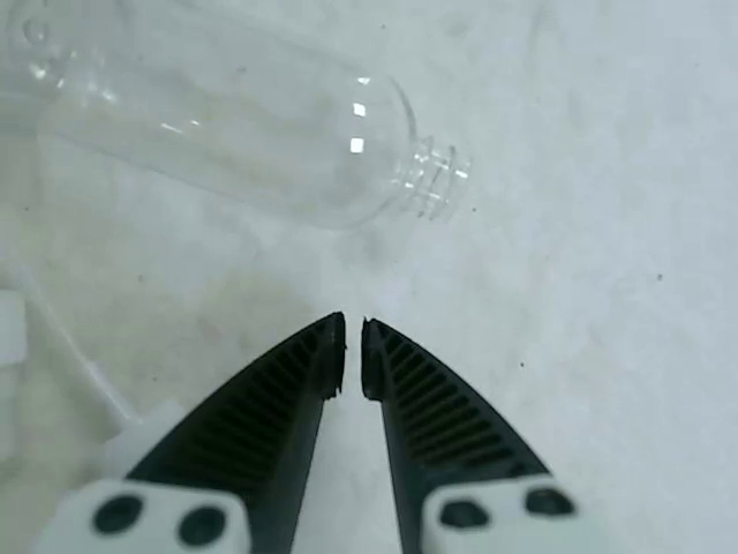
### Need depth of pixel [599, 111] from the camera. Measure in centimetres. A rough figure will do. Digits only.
17

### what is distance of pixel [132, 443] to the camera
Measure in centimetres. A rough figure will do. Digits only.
14

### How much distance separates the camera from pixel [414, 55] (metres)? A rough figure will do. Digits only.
0.17

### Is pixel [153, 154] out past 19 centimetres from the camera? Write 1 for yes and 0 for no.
0

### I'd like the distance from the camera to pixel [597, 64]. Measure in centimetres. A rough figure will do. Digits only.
18

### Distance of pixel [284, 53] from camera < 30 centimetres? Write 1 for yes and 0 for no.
1

